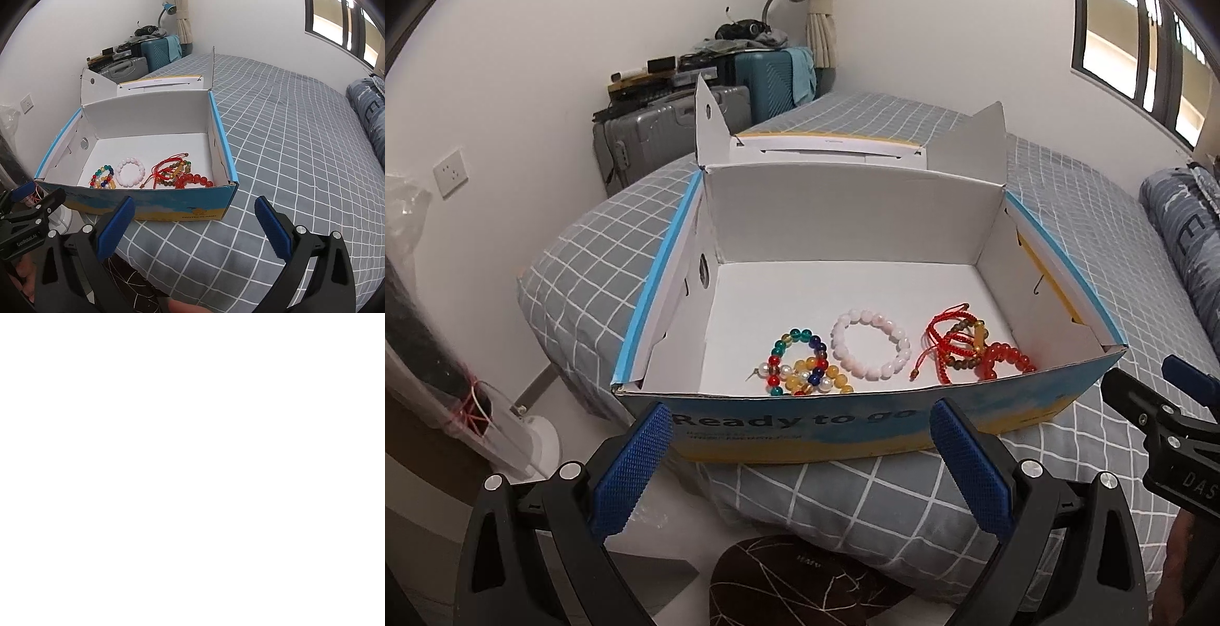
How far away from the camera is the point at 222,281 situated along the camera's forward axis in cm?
15.6

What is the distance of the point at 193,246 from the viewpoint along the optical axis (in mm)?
198

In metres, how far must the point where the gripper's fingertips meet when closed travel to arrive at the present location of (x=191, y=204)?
0.05

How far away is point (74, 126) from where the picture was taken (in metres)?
0.26

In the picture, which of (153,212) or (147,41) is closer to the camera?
(153,212)

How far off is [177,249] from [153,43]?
1.18 m

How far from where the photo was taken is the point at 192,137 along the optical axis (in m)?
0.37

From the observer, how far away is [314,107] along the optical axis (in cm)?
56.7

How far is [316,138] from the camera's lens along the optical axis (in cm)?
38.6

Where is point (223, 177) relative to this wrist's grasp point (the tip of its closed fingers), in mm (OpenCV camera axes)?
(34, -9, 57)

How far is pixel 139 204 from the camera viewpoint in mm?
173

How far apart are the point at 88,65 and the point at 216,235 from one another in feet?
3.80

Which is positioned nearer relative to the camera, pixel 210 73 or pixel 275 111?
pixel 210 73

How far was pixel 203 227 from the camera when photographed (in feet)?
0.72

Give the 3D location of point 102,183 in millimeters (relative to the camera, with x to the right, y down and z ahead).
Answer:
(-194, 57, 260)

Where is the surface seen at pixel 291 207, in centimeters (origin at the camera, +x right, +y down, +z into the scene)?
(18.3, 9.6, 23.0)

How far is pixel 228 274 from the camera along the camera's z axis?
6.44 inches

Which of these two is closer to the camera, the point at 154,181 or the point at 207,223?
the point at 207,223

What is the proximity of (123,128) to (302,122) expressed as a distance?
616 mm

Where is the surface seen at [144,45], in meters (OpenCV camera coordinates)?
(-0.374, -0.807, 0.800)

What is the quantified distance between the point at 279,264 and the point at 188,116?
0.35 m

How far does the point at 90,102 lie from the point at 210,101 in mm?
335

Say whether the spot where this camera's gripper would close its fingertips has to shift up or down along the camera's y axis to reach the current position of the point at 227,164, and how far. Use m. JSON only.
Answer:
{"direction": "up", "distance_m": 0.027}

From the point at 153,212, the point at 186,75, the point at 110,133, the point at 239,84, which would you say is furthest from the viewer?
the point at 186,75

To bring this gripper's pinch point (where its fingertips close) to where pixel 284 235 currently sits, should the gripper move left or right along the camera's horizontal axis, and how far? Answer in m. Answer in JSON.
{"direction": "right", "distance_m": 0.046}

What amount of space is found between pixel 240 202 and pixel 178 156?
0.16 metres

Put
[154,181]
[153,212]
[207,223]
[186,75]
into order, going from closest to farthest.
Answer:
1. [153,212]
2. [207,223]
3. [154,181]
4. [186,75]
